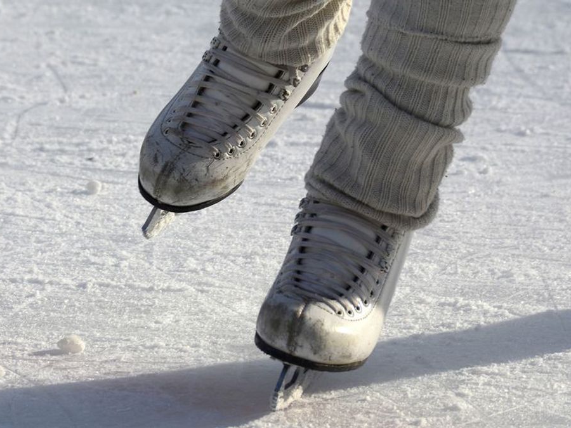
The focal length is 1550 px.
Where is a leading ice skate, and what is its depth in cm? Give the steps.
Location: (328, 295)
Edges: (275, 409), (363, 216)
Size in pixels = √((363 - 275)² + (409 - 216)²) = 212 px
Real size ≈ 16.8 cm
Depth = focal length · real size / size in pixels = 1550 · 16.8 / 212 = 122.8 cm
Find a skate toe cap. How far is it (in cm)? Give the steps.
Location: (315, 332)
Edges: (258, 317), (374, 347)
Size in pixels = √((374 - 258)² + (347 - 317)²) = 120 px
Real size ≈ 9.2 cm
Depth = focal length · real size / size in pixels = 1550 · 9.2 / 120 = 118.8 cm
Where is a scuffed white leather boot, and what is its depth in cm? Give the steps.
Location: (219, 127)
Edges: (144, 227), (330, 51)
Size in pixels = √((330 - 144)² + (227 - 51)²) = 256 px
Real size ≈ 22.2 cm
Depth = focal length · real size / size in pixels = 1550 · 22.2 / 256 = 134.4 cm
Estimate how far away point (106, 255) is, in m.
1.50
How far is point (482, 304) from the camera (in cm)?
139.7
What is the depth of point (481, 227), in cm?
157.1
